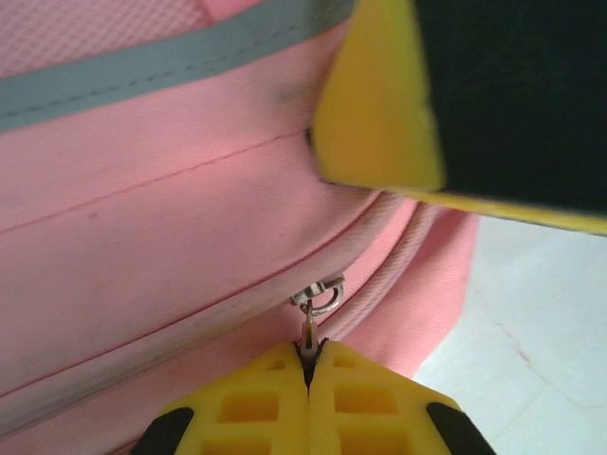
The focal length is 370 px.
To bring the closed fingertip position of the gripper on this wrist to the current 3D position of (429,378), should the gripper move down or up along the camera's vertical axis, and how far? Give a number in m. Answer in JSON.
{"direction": "down", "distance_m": 0.053}

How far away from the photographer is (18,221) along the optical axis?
7.8cm

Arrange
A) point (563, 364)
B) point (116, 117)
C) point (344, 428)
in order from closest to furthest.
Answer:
point (344, 428), point (116, 117), point (563, 364)

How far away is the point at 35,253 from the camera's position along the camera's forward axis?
8.0 centimetres

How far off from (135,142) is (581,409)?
0.298 m

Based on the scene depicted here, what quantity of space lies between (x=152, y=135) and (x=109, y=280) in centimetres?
3.4

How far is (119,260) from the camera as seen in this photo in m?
0.085

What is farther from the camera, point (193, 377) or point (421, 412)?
point (193, 377)

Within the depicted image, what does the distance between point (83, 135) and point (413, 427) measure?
0.271 feet

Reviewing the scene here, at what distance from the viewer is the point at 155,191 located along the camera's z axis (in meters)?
0.086

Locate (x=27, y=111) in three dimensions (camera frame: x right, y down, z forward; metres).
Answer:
(-0.055, -0.023, 0.073)

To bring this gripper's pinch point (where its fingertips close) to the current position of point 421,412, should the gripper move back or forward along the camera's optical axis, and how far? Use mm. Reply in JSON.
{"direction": "back", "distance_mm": 33}

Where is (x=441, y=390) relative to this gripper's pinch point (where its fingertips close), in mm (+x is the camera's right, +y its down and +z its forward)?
(78, 61, 121)

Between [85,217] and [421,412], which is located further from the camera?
[85,217]

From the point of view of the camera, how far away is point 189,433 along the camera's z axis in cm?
5.6

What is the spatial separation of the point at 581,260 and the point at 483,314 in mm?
81

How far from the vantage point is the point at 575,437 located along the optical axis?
9.24 inches

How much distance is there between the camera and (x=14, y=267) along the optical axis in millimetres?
78

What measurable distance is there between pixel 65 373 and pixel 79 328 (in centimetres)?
1.1

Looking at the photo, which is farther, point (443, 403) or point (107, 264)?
point (107, 264)

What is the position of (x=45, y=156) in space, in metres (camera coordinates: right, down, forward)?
(-0.053, -0.014, 0.076)

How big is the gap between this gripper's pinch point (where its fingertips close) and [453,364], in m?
0.158

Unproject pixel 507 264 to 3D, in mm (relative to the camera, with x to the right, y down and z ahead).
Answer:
(125, 24, 228)

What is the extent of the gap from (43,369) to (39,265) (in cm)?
2.3

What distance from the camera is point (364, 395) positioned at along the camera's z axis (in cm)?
7.1

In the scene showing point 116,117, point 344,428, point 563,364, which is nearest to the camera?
point 344,428

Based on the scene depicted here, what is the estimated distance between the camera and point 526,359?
0.749ft
